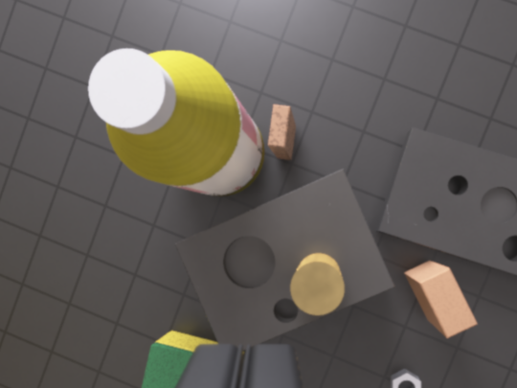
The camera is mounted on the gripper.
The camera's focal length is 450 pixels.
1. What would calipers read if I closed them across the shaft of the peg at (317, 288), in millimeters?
27 millimetres
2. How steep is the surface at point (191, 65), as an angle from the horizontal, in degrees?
59 degrees
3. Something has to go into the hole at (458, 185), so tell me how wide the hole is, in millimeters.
13 millimetres
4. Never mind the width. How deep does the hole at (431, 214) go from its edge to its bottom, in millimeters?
7 millimetres
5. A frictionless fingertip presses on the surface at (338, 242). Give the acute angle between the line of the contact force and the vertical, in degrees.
0 degrees
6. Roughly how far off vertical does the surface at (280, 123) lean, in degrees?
89 degrees
